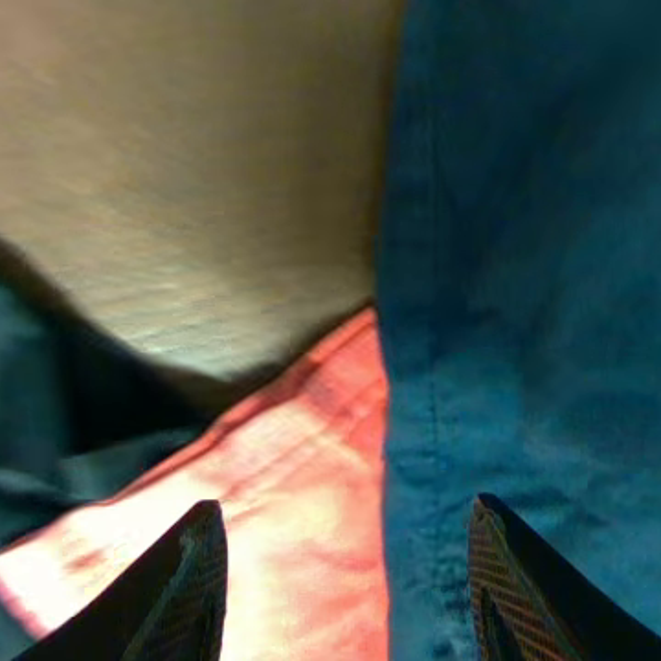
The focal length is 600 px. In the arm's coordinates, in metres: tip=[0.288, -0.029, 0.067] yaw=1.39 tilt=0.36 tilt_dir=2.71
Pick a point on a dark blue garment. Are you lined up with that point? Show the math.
Dark blue garment: at (656, 278)
Spot straight below the gripper: (320, 429)
Gap right in the picture: about 0.076 m
Gap up in the picture: about 0.043 m
Picture right, in the arm's axes = (cos(yaw), sin(yaw)) = (cos(1.39), sin(1.39)) = (0.180, 0.984)
Picture up, in the arm's axes = (-sin(yaw), cos(yaw)) = (-0.984, 0.180)
Move = gap right * picture right + gap up * picture up = 0.076 * (0.180, 0.984) + 0.043 * (-0.984, 0.180) = (-0.029, 0.083) m
Target = tip + move = (0.288, -0.029) + (-0.029, 0.083) = (0.259, 0.054) m
Length of the move = sqrt((-0.029)^2 + 0.083^2) = 0.088 m
Lined up (within 0.02 m)? 0.088 >= 0.02, so no
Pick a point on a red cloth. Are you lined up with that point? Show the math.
Red cloth: at (285, 459)
Spot straight below the gripper: (320, 429)
Gap right in the picture: about -0.010 m
Gap up in the picture: about -0.009 m
Picture right, in the arm's axes = (cos(yaw), sin(yaw)) = (cos(1.39), sin(1.39)) = (0.180, 0.984)
Picture up, in the arm's axes = (-sin(yaw), cos(yaw)) = (-0.984, 0.180)
Move = gap right * picture right + gap up * picture up = -0.010 * (0.180, 0.984) + (-0.009) * (-0.984, 0.180) = (0.007, -0.011) m
Target = tip + move = (0.288, -0.029) + (0.007, -0.011) = (0.295, -0.040) m
Length of the move = sqrt(0.007^2 + (-0.011)^2) = 0.013 m
Lined up (within 0.02 m)? 0.013 < 0.02, so yes
